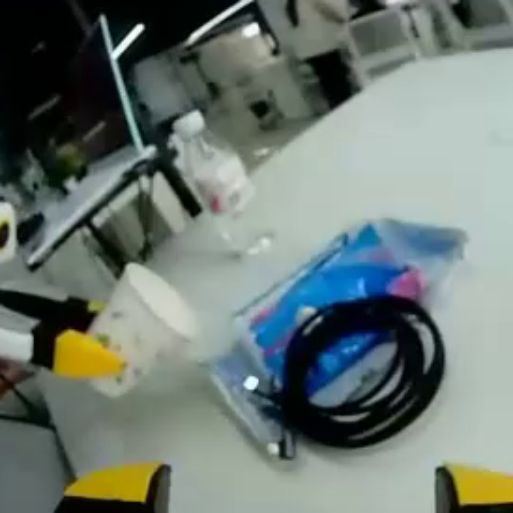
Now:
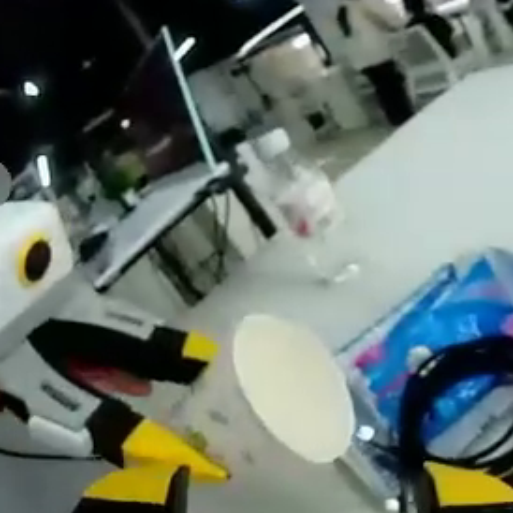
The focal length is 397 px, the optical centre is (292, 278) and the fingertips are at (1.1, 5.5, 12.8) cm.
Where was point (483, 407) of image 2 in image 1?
[365, 362]
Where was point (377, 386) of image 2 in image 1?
[263, 341]
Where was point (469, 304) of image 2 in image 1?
[356, 267]
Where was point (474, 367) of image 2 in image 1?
[358, 326]
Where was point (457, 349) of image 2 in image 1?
[342, 307]
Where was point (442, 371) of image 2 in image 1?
[326, 328]
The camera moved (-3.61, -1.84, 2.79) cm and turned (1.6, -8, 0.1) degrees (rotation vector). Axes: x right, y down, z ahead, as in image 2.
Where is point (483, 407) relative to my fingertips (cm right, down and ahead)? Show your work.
In image 1: (365, 362)
Lens distortion: too large to triangulate
Estimated depth ≈ 21.8 cm
Right of the camera ≈ 12.0 cm
Down from the camera ≈ 8.0 cm
Offset = (right, down, depth) - fingertips = (12.0, 8.0, 21.8) - (1.1, 5.5, 12.8) = (10.9, 2.5, 9.0) cm
Between the fingers? no
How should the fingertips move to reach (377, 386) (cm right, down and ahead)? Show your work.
In image 1: (263, 341)
Lens distortion: small
With the camera's turn undone = (263, 341) rotated by (-1.6, 8, -0.1) degrees = (319, 352)
Disparity in x = 319 - 377 = -58 px
Pixels from centre = 319 - 292 = 27 px
Depth = (focal length * move right - pixels from centre * move ahead) / disparity = (397 * (-3.61) - 27 * 2.79) / (-58) = (-1433.17 - 75.33) / (-58) = -1508.5 / (-58) = 26.0 cm
Right of the camera ≈ 5.8 cm
Down from the camera ≈ 7.4 cm
Offset = (right, down, depth) - fingertips = (5.8, 7.4, 26.0) - (1.1, 5.5, 12.8) = (4.7, 1.9, 13.2) cm
Between the fingers? no
